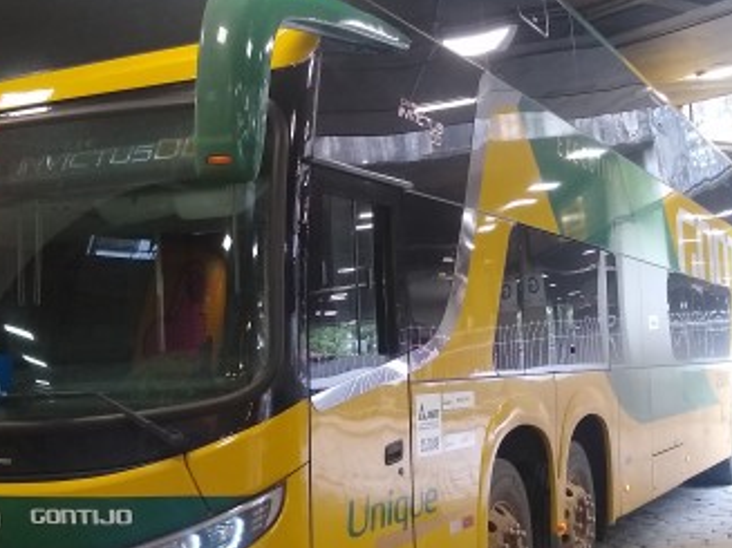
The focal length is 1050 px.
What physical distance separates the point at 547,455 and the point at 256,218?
3.32 meters

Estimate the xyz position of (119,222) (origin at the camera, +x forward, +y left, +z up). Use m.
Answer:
(4.13, 0.98, 0.20)

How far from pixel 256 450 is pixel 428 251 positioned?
1.67 metres

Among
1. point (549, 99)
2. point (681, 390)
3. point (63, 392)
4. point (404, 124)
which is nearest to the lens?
point (63, 392)

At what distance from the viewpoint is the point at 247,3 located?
342 centimetres

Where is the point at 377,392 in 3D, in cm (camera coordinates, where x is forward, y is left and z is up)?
(460, -5, -52)

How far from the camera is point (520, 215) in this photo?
6.33 meters

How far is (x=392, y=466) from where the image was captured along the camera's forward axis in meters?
4.71

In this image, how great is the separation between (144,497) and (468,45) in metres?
3.29

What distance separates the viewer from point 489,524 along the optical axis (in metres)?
5.83

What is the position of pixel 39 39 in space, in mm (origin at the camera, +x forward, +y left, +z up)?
(4607, 1444, 1037)

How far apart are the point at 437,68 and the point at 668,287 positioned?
521 centimetres

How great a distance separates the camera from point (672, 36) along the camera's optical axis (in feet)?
40.2

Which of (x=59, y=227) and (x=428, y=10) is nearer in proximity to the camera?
(x=59, y=227)

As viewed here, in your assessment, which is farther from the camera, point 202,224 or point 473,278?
point 473,278

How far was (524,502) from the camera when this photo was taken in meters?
6.35

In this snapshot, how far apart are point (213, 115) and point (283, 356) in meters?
1.05

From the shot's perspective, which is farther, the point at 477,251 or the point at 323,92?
the point at 477,251

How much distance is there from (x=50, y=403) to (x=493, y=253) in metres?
2.78

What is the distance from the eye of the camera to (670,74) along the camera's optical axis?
46.0 feet

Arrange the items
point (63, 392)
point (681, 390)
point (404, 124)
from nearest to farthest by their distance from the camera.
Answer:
point (63, 392)
point (404, 124)
point (681, 390)

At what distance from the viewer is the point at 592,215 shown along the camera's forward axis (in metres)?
7.76

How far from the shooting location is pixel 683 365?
1028 centimetres
